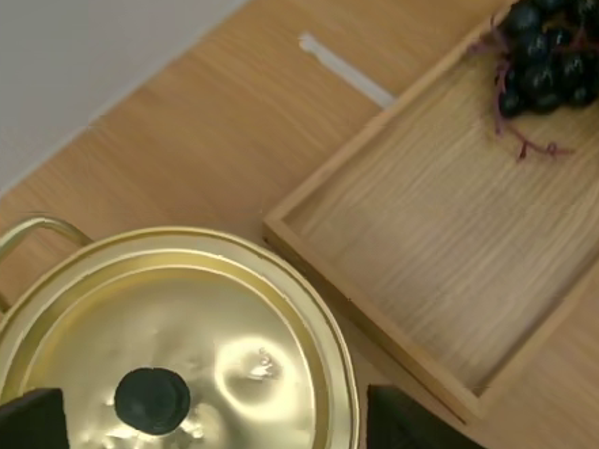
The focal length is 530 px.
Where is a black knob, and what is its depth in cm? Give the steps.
Position in the image: (151, 398)
Edges: (152, 368), (152, 436)
Size in pixels = 436 - 368 = 68 px
Physical size: about 2.7 cm
Distance from the camera = focal length * physical size / size in pixels = 530 * 2.7 / 68 = 21.0 cm
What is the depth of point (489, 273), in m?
0.31
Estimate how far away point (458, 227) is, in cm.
31.8
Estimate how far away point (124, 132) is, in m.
0.36
